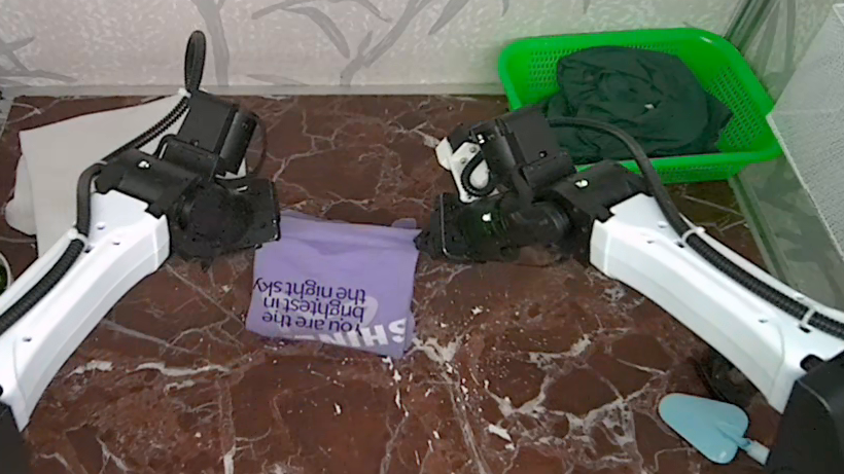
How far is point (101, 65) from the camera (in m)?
1.248
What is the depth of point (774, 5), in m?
1.118
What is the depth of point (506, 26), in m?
1.203
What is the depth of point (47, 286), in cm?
49.5
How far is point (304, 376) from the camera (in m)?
0.933
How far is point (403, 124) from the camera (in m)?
1.205
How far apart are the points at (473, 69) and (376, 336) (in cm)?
53.9
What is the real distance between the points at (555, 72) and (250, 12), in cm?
49.1
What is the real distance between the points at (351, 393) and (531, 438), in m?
0.215
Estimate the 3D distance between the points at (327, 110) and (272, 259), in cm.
41.3
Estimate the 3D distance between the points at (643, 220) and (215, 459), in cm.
55.0
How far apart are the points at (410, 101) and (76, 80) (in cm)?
55.8
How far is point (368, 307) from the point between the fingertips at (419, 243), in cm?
10.3
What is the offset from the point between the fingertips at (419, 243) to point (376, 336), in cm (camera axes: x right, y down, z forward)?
-4.6, 11.7, 4.4
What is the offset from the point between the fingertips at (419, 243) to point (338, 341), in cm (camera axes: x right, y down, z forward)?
-9.1, 12.5, 5.4
